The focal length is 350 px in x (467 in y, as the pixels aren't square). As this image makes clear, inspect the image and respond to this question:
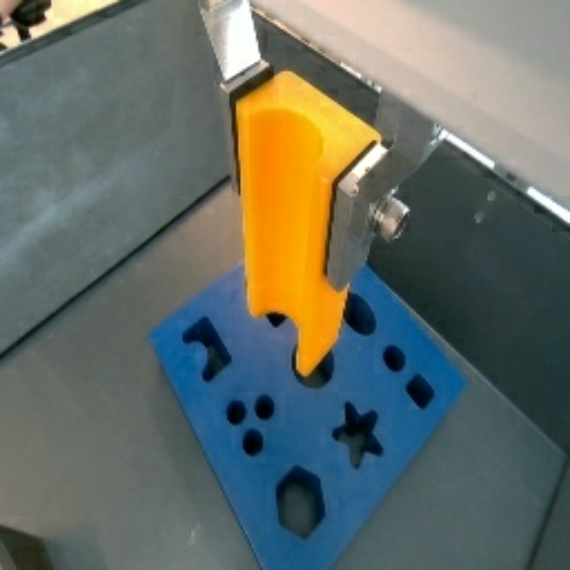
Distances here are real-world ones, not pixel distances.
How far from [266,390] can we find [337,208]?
241 mm

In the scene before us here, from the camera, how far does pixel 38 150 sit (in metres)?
0.405

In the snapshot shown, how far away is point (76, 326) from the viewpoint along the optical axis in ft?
1.350

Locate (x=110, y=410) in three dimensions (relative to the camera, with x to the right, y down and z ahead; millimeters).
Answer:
(-180, 101, 368)

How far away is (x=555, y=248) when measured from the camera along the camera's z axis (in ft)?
1.030

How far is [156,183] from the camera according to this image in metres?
0.471

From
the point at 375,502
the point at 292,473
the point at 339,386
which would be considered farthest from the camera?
the point at 339,386

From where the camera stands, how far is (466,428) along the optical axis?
1.212ft

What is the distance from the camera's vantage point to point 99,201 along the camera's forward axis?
436 mm

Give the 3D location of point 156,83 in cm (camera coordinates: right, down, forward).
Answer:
(-16.7, -20.7, 47.3)

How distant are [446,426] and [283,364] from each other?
18.5 centimetres

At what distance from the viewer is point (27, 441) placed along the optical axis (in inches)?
13.86

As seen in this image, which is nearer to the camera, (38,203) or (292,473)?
(292,473)

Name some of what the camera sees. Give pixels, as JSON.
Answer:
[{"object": "board", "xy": [310, 381]}]

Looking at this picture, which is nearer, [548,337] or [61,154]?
[548,337]

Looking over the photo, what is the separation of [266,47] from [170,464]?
0.406 metres

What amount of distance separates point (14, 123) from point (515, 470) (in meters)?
0.615

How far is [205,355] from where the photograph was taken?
0.345 meters
